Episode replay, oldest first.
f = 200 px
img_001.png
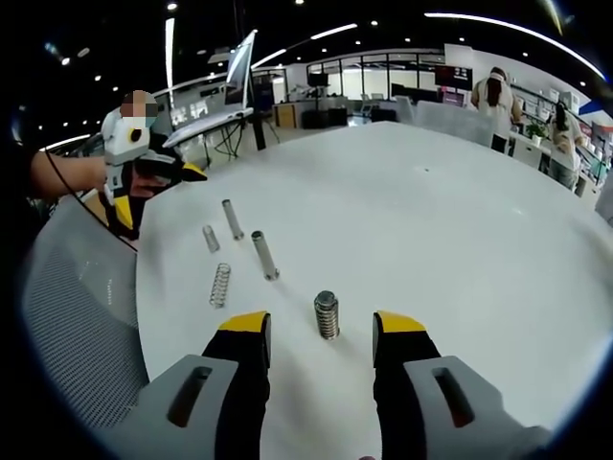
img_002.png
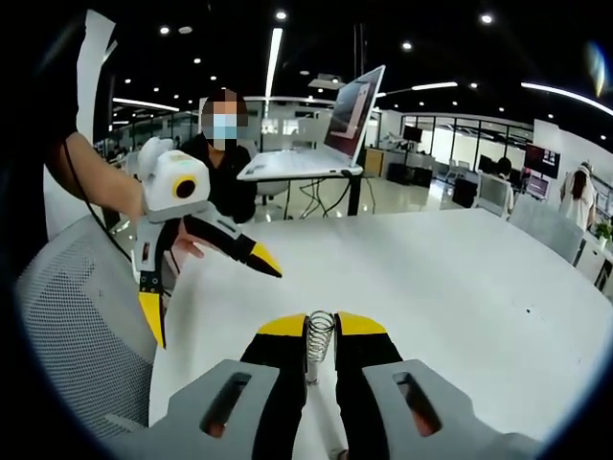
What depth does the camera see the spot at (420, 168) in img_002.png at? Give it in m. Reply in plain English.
Its depth is about 4.49 m.
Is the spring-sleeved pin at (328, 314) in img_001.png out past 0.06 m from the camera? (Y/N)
Y
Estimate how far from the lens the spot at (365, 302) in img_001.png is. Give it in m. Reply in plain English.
Somewhere near 0.18 m.
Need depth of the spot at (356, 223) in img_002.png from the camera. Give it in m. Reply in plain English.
That's 0.55 m.
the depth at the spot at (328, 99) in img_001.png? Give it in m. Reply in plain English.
The camera is 4.65 m from the spot at (328, 99) in img_001.png.
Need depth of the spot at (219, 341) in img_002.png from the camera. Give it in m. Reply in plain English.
0.20 m, roughly.
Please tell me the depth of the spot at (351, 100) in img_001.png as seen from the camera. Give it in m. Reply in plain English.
The spot at (351, 100) in img_001.png sits about 4.93 m away.
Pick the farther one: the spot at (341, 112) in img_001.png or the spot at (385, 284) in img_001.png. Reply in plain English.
Looks like the spot at (341, 112) in img_001.png.
